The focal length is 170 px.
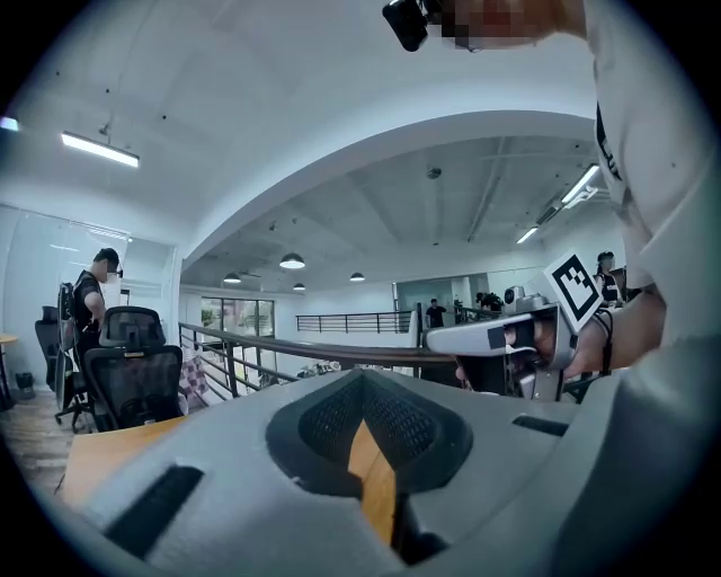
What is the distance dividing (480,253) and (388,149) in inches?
246.14

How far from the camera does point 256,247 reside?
16.355 feet

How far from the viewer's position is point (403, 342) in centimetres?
611.0

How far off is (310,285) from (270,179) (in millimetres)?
6430

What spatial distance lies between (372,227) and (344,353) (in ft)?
15.120

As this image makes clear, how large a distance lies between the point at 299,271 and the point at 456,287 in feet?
21.154

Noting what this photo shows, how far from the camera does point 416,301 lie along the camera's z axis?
6363 mm

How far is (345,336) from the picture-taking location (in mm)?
6818

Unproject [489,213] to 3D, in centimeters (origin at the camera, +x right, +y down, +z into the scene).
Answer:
(351.4, -202.6, 380.3)

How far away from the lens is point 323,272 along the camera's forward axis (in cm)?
720.7

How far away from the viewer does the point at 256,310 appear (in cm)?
630.0

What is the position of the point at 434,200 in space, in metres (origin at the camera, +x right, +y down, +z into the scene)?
(1.736, -2.081, 3.610)

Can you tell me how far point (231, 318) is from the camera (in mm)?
5390

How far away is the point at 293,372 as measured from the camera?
688.0cm

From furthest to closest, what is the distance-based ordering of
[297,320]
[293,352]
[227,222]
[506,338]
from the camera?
[297,320], [227,222], [293,352], [506,338]

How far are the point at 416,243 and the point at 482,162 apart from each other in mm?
3962

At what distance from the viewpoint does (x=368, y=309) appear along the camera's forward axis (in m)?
6.624

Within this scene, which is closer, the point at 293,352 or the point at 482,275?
the point at 293,352

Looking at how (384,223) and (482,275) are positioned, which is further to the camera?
(482,275)

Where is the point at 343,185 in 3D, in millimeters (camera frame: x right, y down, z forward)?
(-368, -2054, 3113)

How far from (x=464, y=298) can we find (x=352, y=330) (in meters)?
4.574

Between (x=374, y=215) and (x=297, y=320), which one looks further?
(x=297, y=320)

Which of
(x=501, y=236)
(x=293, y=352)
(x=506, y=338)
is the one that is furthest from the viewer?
(x=501, y=236)
